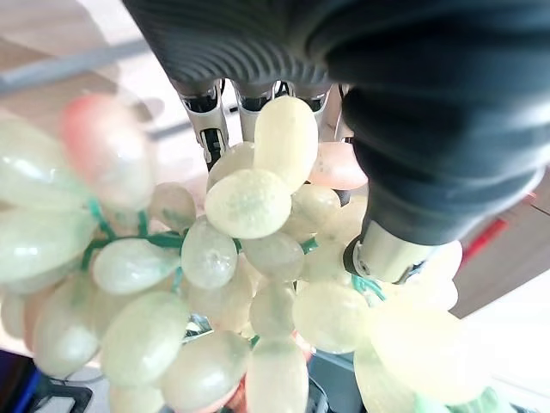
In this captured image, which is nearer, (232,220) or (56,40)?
(232,220)

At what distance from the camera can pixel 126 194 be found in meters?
0.090

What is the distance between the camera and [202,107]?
0.372 ft

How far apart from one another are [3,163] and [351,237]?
0.371 feet

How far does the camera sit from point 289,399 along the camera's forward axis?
0.097 metres

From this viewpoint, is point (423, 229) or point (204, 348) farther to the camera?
point (204, 348)

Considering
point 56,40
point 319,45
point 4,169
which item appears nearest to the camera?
point 319,45

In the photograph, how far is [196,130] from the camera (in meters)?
0.127

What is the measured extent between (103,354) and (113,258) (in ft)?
0.099

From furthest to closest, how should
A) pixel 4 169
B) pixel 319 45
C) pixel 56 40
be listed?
pixel 56 40
pixel 4 169
pixel 319 45

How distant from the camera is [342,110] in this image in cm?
6.4

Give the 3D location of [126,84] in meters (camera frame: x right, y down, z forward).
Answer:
(-0.124, -0.111, 0.217)

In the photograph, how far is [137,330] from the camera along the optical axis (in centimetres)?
8.6

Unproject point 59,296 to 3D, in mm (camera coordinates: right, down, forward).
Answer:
(-71, 24, 87)

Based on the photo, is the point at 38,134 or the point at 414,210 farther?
the point at 38,134

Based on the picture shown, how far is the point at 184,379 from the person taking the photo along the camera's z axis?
0.089 meters

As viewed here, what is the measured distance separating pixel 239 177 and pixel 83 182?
49mm

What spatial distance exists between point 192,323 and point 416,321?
77 mm

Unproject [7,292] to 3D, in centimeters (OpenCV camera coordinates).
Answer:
(-8.4, 2.2, 8.2)

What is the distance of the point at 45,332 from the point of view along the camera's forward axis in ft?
0.269

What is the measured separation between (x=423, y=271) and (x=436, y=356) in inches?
1.04

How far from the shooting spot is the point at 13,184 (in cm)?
8.0
